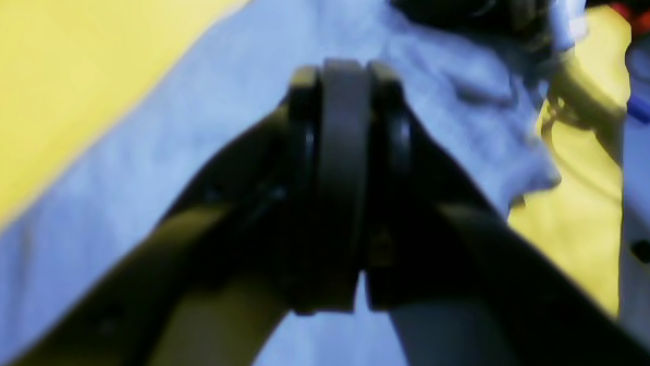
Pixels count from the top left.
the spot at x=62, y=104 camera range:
23 cm
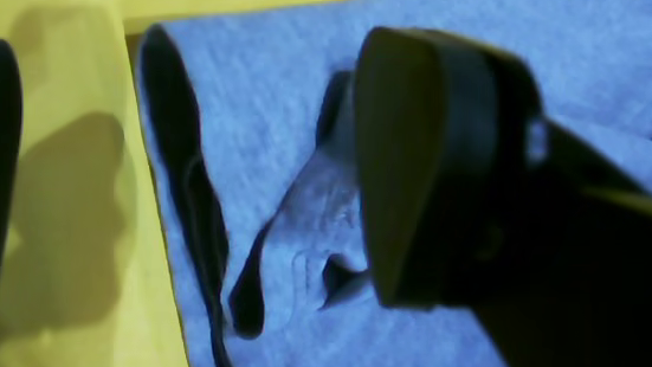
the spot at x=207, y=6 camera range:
20 cm
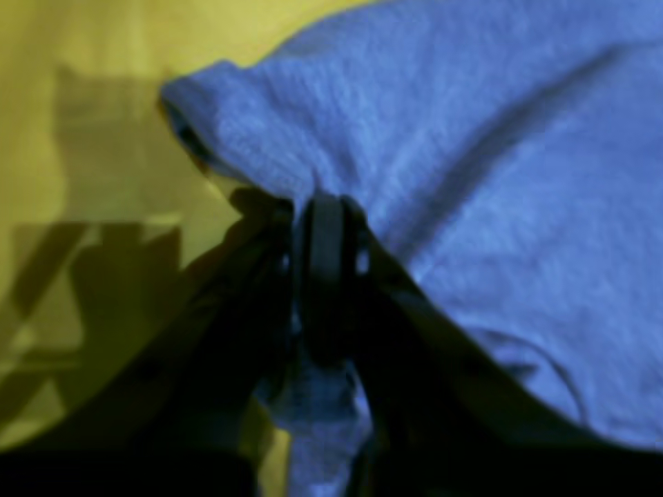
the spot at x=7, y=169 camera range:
11 cm
